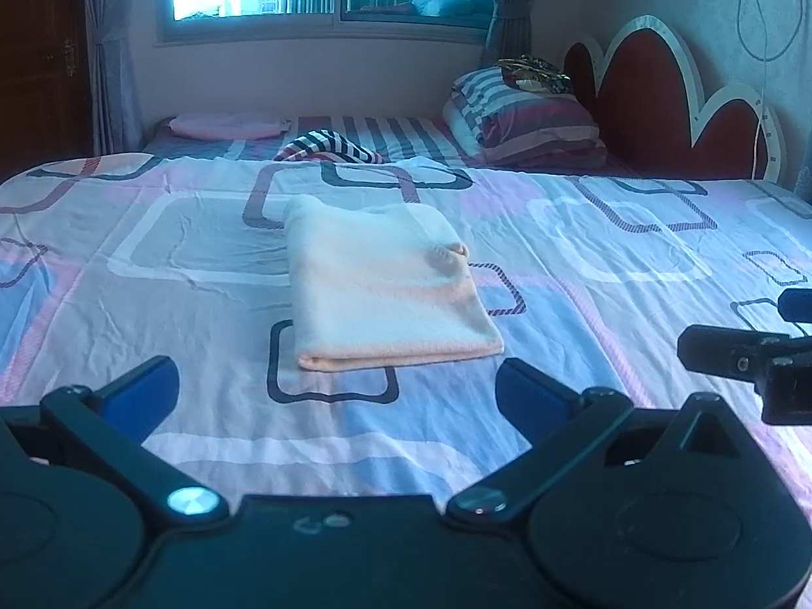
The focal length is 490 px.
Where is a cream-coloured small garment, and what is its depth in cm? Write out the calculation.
Location: (387, 293)
Opposite edges: (290, 285), (470, 271)
Span in the image = sqrt((470 - 290)^2 + (285 - 271)^2) = 181 px
Actual span ≈ 18.2 cm
Depth = focal length * actual span / span in the image = 490 * 18.2 / 181 = 49.3 cm
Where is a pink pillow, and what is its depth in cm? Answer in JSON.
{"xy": [227, 126], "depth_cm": 204.7}
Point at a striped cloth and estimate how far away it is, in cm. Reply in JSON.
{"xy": [328, 147], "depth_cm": 133.2}
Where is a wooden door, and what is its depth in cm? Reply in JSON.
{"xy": [23, 31], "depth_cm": 197.8}
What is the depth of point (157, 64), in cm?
218.2
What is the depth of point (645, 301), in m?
0.502
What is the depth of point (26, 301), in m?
0.452
